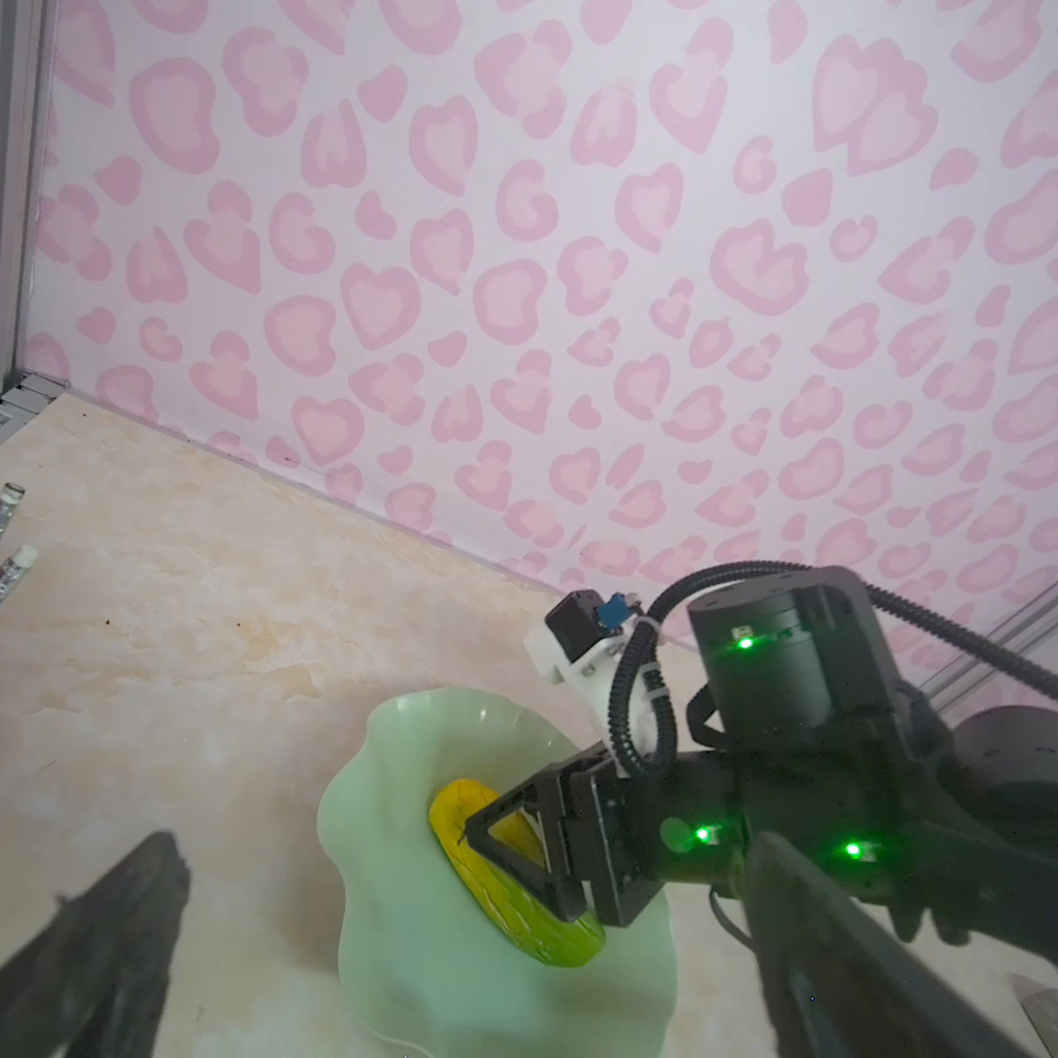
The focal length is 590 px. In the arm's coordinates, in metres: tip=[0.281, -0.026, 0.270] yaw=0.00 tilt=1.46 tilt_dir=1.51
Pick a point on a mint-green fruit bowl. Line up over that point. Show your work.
Mint-green fruit bowl: at (447, 989)
Going straight down, the gripper lands: below the picture
Gap right in the picture ~ 0.127 m
Gap up in the picture ~ 0.091 m
Picture right, in the arm's axes = (cos(yaw), sin(yaw)) = (cos(0.00), sin(0.00)) = (1.000, 0.000)
Picture up, in the arm's axes = (-sin(yaw), cos(yaw)) = (0.000, 1.000)
Move = gap right * picture right + gap up * picture up = 0.127 * (1.000, 0.000) + 0.091 * (0.000, 1.000) = (0.127, 0.091) m
New position = tip + move = (0.281, -0.026) + (0.127, 0.091) = (0.408, 0.065) m
Length of the move = sqrt(0.127**2 + 0.091**2) = 0.156 m
Lined up before moving (within 0.02 m)? 0.156 >= 0.02, so no
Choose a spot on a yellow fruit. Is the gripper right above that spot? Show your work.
Yellow fruit: at (559, 942)
Going straight down, the gripper lands: below the picture
Gap right in the picture ~ 0.184 m
Gap up in the picture ~ 0.111 m
Picture right, in the arm's axes = (cos(yaw), sin(yaw)) = (cos(0.00), sin(0.00)) = (1.000, 0.000)
Picture up, in the arm's axes = (-sin(yaw), cos(yaw)) = (0.000, 1.000)
Move = gap right * picture right + gap up * picture up = 0.184 * (1.000, 0.000) + 0.111 * (0.000, 1.000) = (0.184, 0.111) m
New position = tip + move = (0.281, -0.026) + (0.184, 0.111) = (0.465, 0.085) m
Length of the move = sqrt(0.184**2 + 0.111**2) = 0.215 m
Lined up (within 0.02 m)? 0.215 >= 0.02, so no
